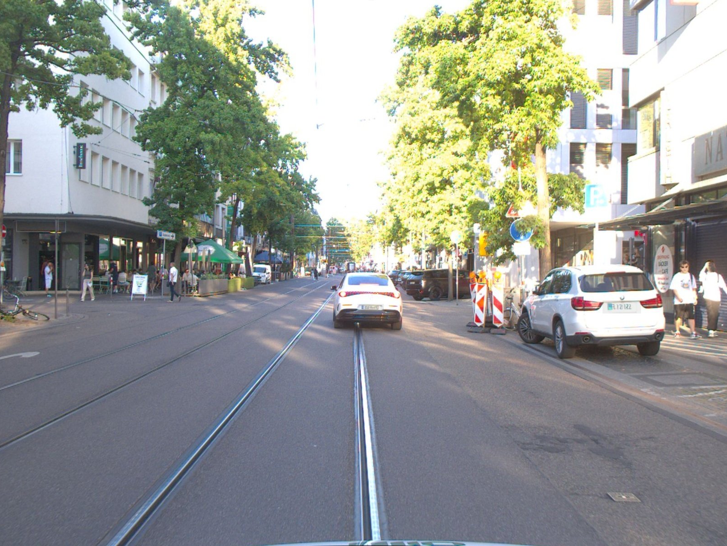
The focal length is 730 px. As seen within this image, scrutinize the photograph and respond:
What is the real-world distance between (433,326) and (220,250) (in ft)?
104

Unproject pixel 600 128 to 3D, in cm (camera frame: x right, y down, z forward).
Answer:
(1154, -671, 3561)

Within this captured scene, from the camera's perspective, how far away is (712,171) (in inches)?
721

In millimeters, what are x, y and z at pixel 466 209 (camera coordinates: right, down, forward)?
(5730, -3372, 40782)

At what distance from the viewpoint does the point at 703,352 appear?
14.3 meters

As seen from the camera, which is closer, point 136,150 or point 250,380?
point 250,380

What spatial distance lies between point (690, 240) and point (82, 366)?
1647 cm

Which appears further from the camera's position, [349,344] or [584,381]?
[349,344]

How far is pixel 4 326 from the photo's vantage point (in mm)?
19705

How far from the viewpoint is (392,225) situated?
71.5 meters

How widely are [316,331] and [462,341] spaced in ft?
12.4

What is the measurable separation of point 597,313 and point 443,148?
27.9 metres

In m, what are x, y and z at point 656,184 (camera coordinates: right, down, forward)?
(8.78, -2.53, 21.90)

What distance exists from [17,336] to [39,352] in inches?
177

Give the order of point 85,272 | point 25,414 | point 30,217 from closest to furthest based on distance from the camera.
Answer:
point 25,414 < point 30,217 < point 85,272

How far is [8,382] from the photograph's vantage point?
10058 mm

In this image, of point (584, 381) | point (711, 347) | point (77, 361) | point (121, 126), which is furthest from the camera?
point (121, 126)

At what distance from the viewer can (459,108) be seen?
22.1 meters

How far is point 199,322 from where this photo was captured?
71.1 feet

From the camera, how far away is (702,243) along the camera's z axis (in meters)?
20.2

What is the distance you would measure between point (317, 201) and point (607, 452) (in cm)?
6606

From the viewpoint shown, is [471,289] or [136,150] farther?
[136,150]

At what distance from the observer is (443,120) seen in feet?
130
